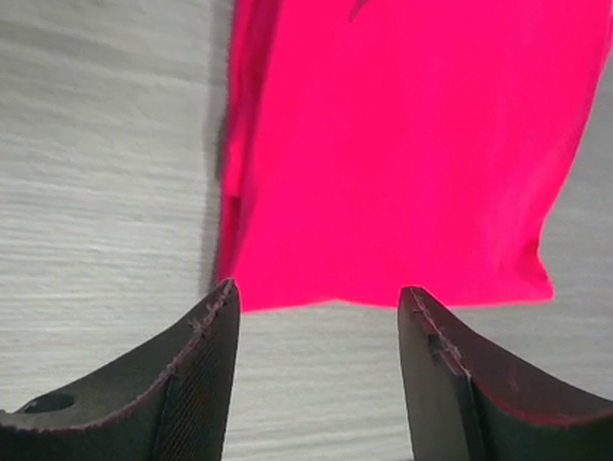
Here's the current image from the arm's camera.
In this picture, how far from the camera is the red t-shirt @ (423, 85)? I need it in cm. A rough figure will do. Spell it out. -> twenty-eight centimetres
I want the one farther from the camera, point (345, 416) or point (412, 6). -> point (345, 416)
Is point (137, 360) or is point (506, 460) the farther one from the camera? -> point (137, 360)
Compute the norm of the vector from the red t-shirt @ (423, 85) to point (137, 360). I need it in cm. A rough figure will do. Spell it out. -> twenty-three centimetres
